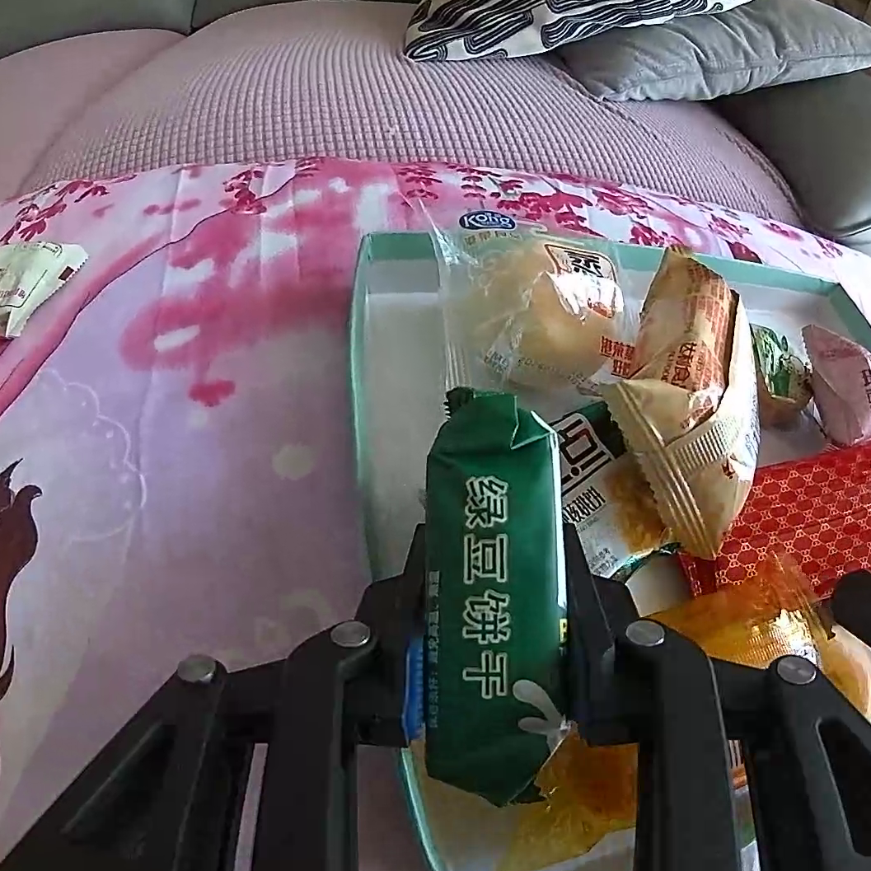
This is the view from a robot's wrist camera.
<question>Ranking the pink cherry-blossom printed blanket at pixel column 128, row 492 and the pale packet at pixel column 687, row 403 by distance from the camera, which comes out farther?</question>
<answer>the pink cherry-blossom printed blanket</answer>
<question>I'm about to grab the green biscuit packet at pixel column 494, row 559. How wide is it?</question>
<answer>2.4 cm</answer>
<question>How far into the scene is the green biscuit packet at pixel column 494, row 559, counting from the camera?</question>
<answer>8.6 cm</answer>
